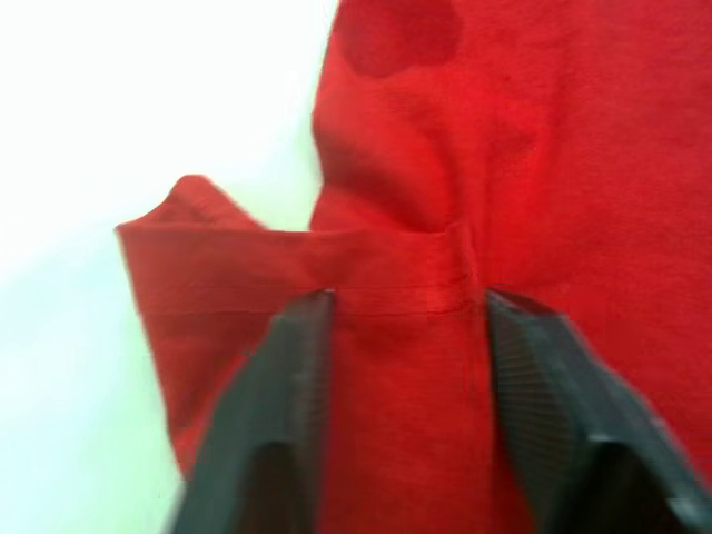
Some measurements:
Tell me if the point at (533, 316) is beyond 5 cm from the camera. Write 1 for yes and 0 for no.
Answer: 1
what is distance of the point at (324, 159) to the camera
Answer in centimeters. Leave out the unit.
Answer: 11.4
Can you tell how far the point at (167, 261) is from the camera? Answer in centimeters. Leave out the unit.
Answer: 10.2
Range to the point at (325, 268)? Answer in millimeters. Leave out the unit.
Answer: 98
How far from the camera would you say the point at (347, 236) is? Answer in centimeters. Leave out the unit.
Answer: 9.8
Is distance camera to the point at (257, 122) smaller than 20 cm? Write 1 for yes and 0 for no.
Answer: 1
